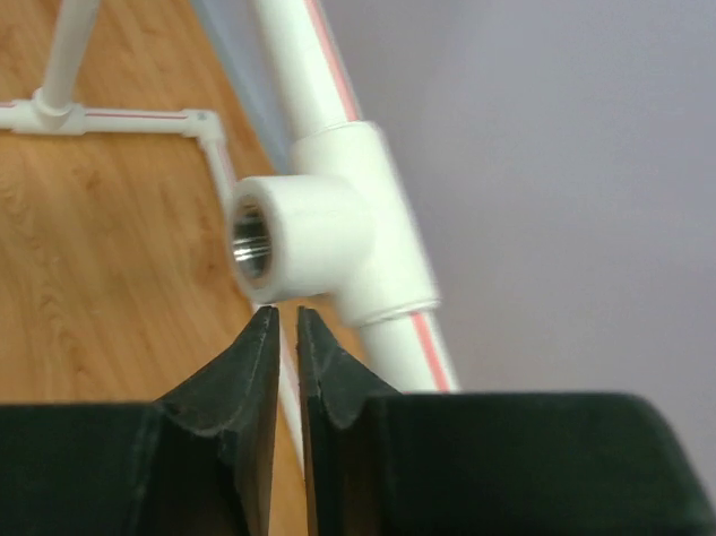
The depth at the white tee fitting seen at (325, 235) is 0.135 m.
Side to side, the width of the white tee fitting seen at (325, 235) is about 0.058 m.
